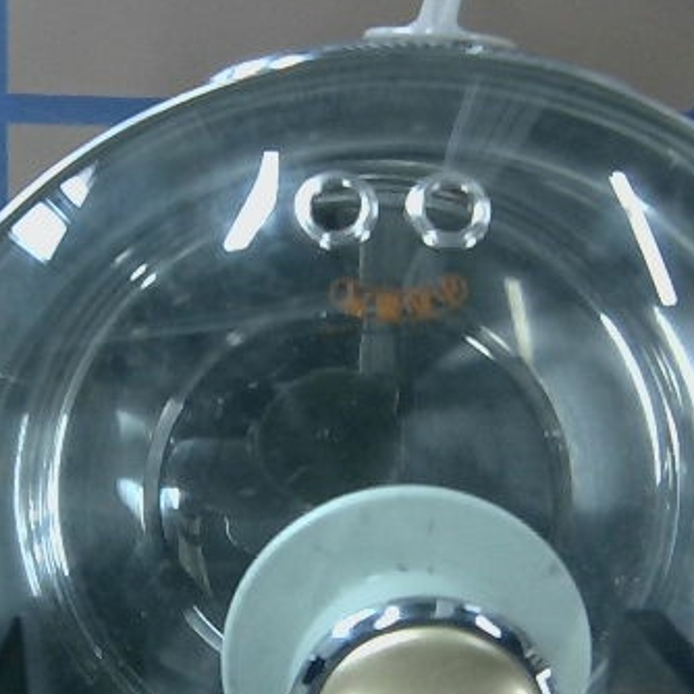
From the current fingertip position, the pot at x=362, y=501 is reached by moving 1 cm right, 2 cm up and 2 cm forward.
